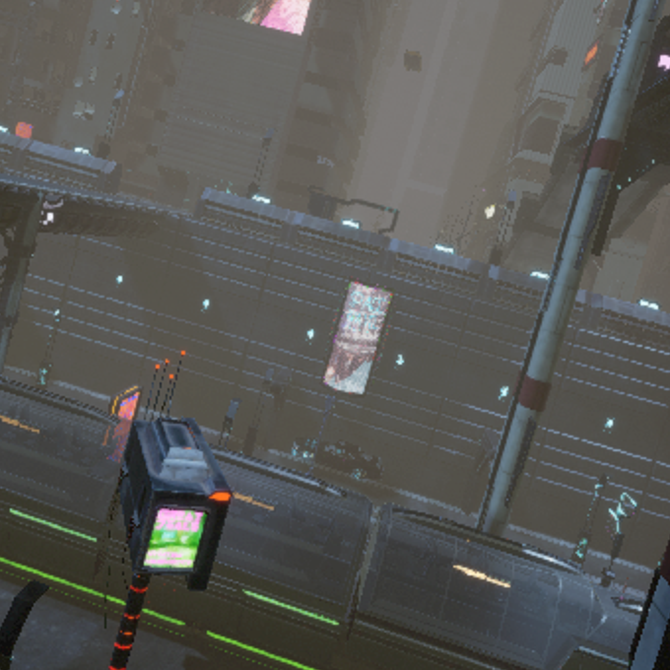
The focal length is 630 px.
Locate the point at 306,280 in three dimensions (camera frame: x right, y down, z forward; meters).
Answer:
(-1.76, -3.39, 37.19)

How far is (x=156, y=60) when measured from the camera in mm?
50071

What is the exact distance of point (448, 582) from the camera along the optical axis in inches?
809

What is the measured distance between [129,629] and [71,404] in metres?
13.2

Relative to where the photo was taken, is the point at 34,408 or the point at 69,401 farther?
the point at 34,408

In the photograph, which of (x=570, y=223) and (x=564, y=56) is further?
(x=564, y=56)

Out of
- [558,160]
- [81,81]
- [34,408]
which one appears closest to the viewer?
[558,160]

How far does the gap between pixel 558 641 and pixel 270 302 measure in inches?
882

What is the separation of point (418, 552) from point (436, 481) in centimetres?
1615

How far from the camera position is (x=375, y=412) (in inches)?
1491

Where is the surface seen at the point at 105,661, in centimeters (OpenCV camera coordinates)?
(-709, 984, 2034)

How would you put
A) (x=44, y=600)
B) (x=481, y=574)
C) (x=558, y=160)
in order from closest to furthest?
(x=481, y=574) < (x=44, y=600) < (x=558, y=160)

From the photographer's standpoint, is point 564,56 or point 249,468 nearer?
point 249,468

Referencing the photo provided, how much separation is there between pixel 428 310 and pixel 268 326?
952 centimetres

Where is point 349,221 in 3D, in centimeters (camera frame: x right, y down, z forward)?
(86, -719, 3855)

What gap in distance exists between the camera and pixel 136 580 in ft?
34.2

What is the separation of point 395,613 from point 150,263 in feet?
83.1

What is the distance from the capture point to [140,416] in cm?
3767

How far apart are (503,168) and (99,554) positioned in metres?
51.5

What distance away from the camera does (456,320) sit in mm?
36675

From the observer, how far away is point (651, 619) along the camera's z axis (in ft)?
38.6

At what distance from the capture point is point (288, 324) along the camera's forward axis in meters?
37.9

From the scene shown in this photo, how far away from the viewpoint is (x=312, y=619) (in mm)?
21085
